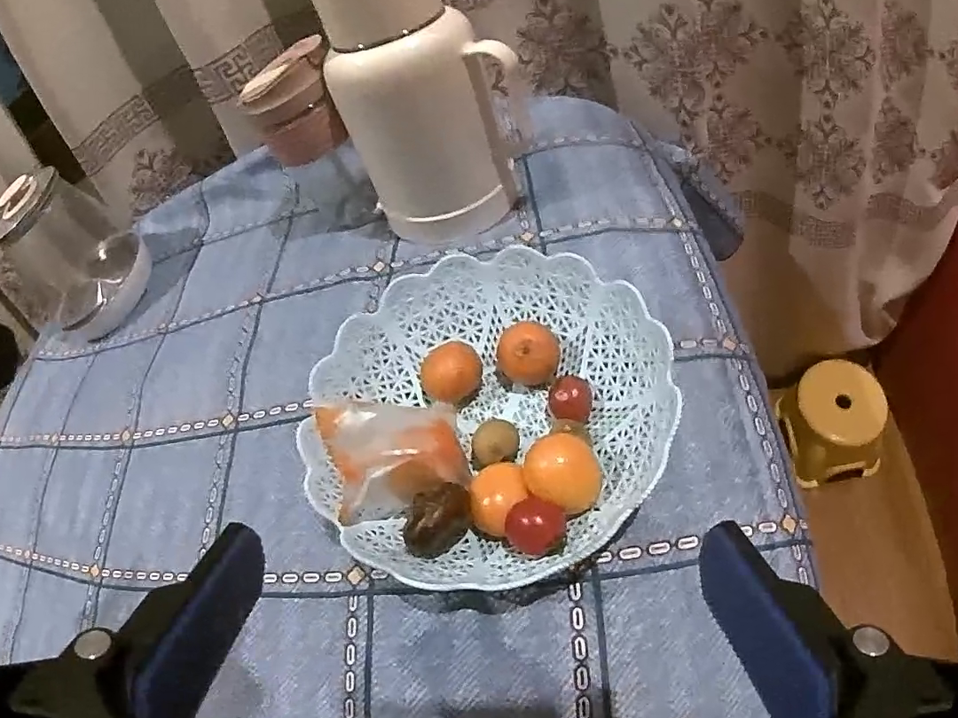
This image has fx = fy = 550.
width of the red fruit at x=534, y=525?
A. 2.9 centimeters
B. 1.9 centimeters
A
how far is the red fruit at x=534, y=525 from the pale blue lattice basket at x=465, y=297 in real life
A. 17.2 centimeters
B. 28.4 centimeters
A
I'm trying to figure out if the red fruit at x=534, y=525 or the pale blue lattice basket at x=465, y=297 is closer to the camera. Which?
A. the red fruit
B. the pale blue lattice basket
A
